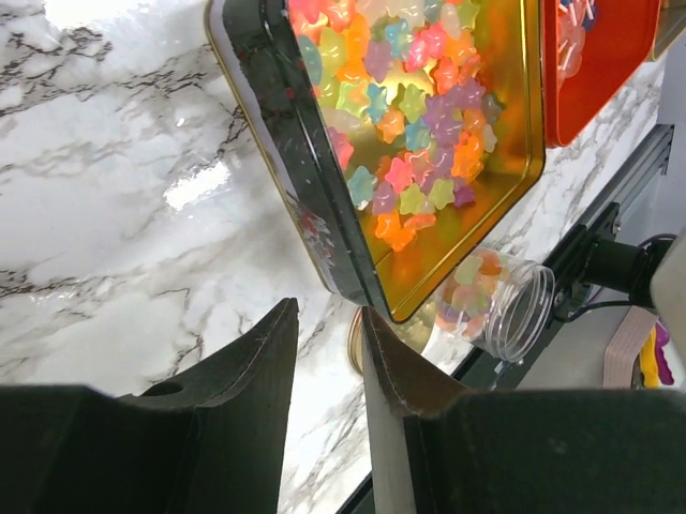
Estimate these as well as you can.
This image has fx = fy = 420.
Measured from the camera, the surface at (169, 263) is 19 centimeters away.
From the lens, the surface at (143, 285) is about 18 centimeters away.
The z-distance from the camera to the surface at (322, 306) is 26 centimeters.
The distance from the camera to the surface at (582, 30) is 37 centimeters.
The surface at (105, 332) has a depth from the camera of 18 centimeters.
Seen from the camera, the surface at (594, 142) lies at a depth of 49 centimeters.
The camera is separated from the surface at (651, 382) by 89 centimeters.
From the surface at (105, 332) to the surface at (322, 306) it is 12 centimeters.
